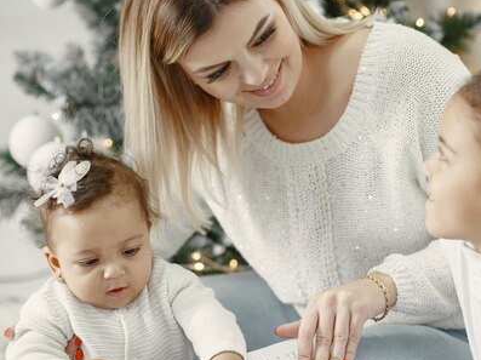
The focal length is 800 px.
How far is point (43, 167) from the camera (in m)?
1.805
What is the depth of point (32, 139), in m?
1.915
